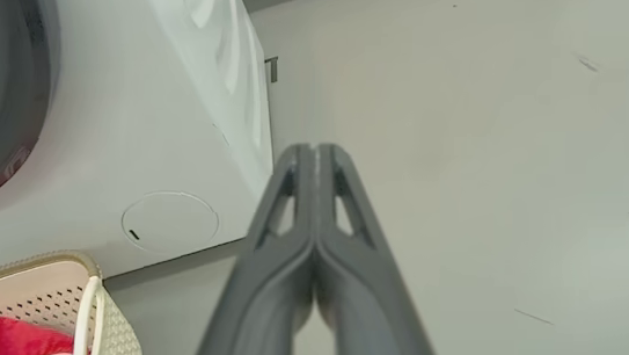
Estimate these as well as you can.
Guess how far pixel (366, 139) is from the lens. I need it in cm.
Looks like 85.7 cm.
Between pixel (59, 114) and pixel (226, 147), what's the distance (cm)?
Just about 17.8 cm.
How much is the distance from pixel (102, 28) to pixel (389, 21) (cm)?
I get 67.3 cm.
